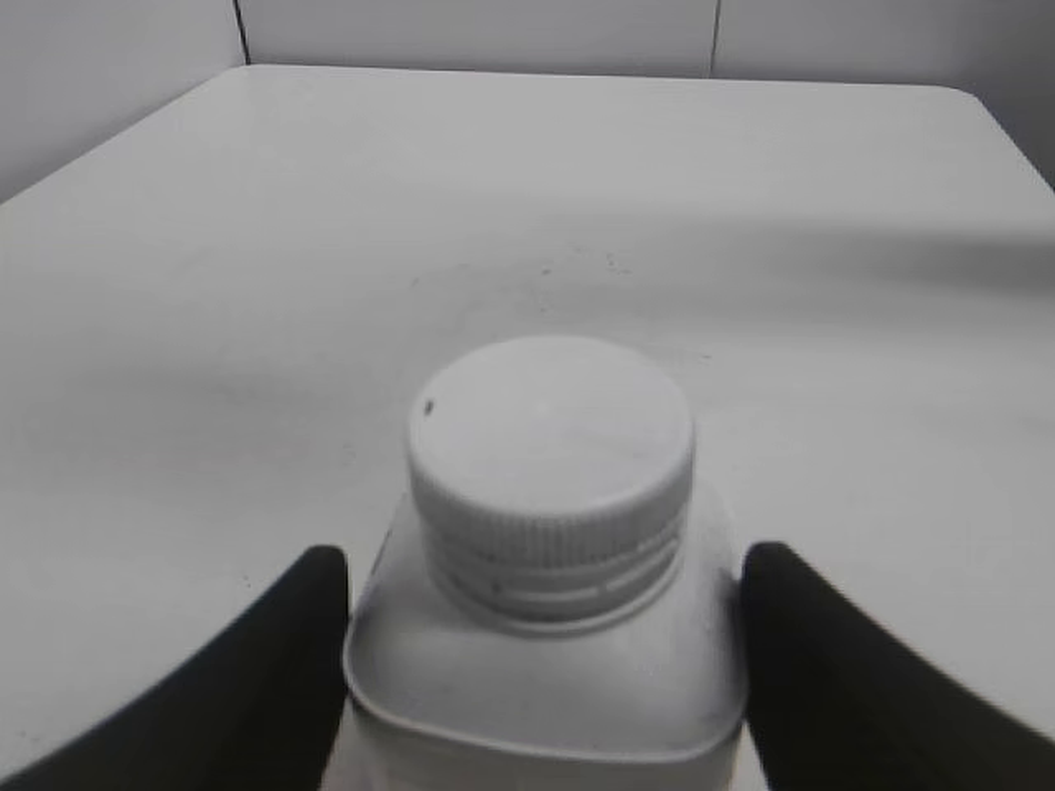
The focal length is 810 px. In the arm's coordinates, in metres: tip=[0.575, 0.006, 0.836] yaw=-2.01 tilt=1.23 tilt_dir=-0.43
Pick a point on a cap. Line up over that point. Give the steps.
Cap: at (553, 450)
Where the gripper would land: (545, 607)
Gap right in the image ≈ 0.002 m
Gap up in the image ≈ -0.002 m
Image right, in the arm's axes = (cos(yaw), sin(yaw)) = (cos(-2.01), sin(-2.01)) = (-0.425, -0.905)
Image up, in the arm's axes = (-sin(yaw), cos(yaw)) = (0.905, -0.425)
Move = gap right × image right + gap up × image up = 0.002 × (-0.425, -0.905) + (-0.002) × (0.905, -0.425) = (-0.003, -0.001) m
Target = tip + move = (0.575, 0.006) + (-0.003, -0.001) = (0.572, 0.005) m
Distance to move = √((-0.003)² + (-0.001)²) = 0.003 m
Lined up already (within 0.02 m)? 0.003 < 0.02, so yes
